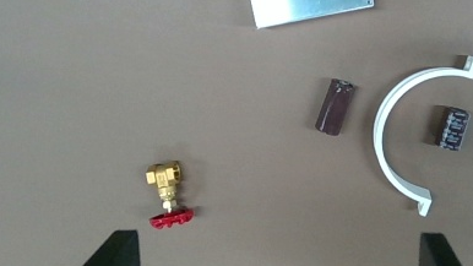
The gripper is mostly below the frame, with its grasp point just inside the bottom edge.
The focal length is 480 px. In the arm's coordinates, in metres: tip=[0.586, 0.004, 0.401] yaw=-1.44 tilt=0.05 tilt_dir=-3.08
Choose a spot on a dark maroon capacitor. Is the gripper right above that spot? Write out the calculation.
Dark maroon capacitor: at (342, 91)
Going straight down, the gripper lands at: (301, 83)
Error right in the picture ≈ 0.047 m
Error up in the picture ≈ -0.006 m
Picture right, in the arm's axes = (cos(yaw), sin(yaw)) = (cos(-1.44), sin(-1.44)) = (0.130, -0.991)
Picture up, in the arm's axes = (-sin(yaw), cos(yaw)) = (0.991, 0.130)
Move = error right × picture right + error up × picture up = 0.047 × (0.130, -0.991) + (-0.006) × (0.991, 0.130) = (0.000, -0.047) m
Target = tip + move = (0.586, 0.004) + (0.000, -0.047) = (0.586, -0.043) m
Length of the move = √(0.000² + (-0.047)²) = 0.047 m
Lined up (within 0.02 m)? 0.047 ≥ 0.02, so no
